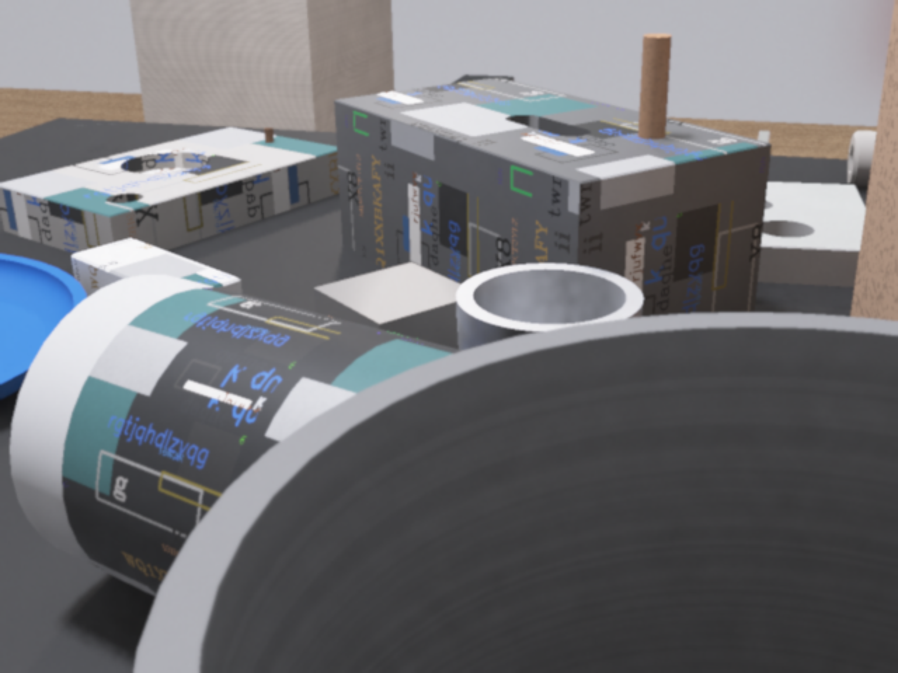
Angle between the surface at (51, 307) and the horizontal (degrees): 26
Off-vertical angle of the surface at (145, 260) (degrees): 90
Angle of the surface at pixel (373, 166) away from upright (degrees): 0
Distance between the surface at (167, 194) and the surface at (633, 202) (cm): 20.1
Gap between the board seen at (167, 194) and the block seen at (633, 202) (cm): 5.2
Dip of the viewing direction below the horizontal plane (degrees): 23
